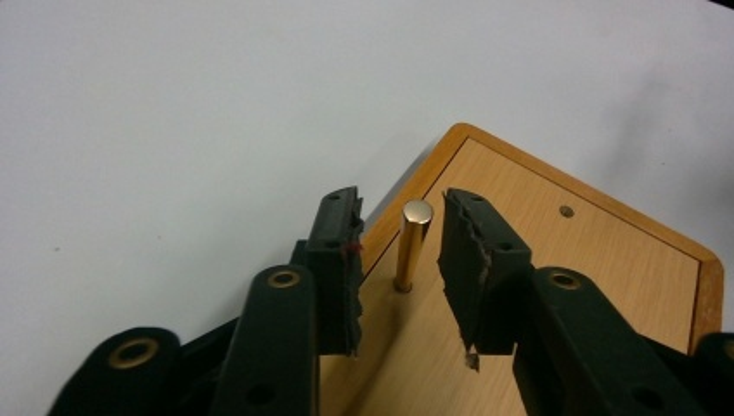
1. What depth does the camera see the board @ 608,264 at?
13.9 centimeters
